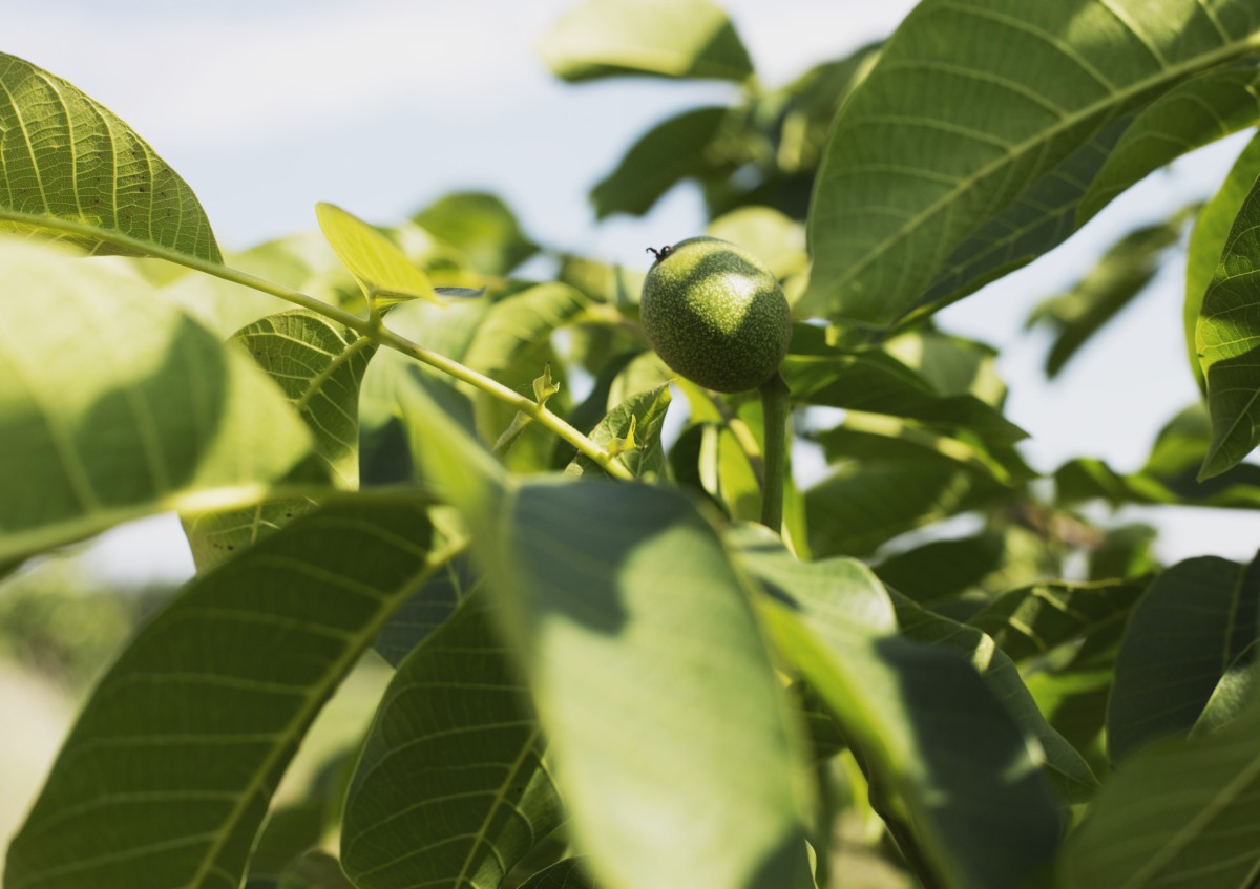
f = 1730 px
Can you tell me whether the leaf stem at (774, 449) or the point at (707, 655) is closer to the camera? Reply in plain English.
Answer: Between the leaf stem at (774, 449) and the point at (707, 655), the one that comes first in depth is the point at (707, 655).
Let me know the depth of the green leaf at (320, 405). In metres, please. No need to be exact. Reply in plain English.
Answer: The green leaf at (320, 405) sits 0.39 metres from the camera.
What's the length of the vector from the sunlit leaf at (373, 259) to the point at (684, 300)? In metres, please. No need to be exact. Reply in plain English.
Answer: The distance of the sunlit leaf at (373, 259) from the point at (684, 300) is about 0.07 metres.
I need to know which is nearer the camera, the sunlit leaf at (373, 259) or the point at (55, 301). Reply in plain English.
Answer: Between the sunlit leaf at (373, 259) and the point at (55, 301), the lens is nearest to the point at (55, 301).
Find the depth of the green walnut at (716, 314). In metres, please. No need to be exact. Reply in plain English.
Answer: The distance between the lens and the green walnut at (716, 314) is 0.38 metres.
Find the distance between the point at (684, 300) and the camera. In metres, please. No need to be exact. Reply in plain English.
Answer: From where the picture was taken, the point at (684, 300) is about 0.38 metres away.
